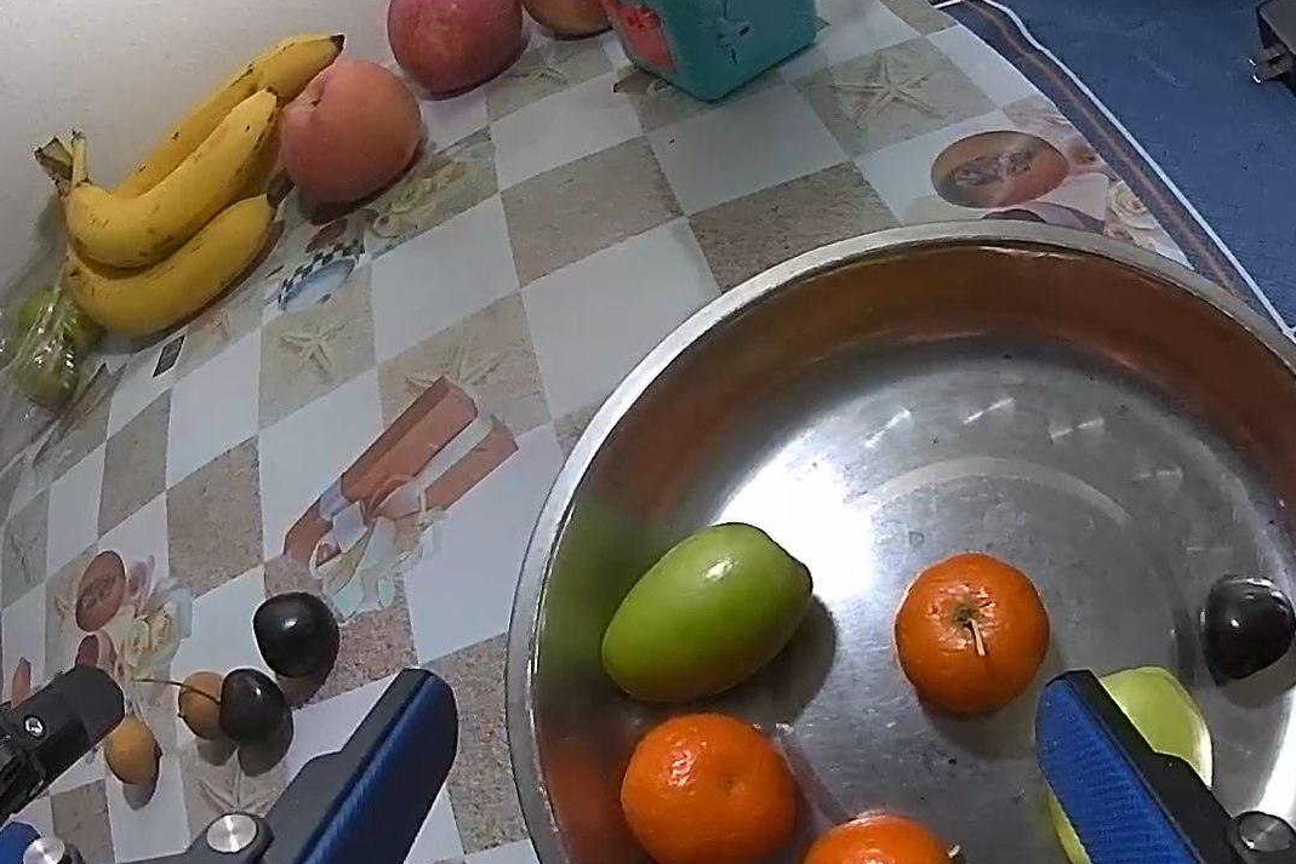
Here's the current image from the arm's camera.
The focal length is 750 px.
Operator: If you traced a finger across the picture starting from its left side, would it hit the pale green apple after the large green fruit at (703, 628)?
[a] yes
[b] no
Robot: a
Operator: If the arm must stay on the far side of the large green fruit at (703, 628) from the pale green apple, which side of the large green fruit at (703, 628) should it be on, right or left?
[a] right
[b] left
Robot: b
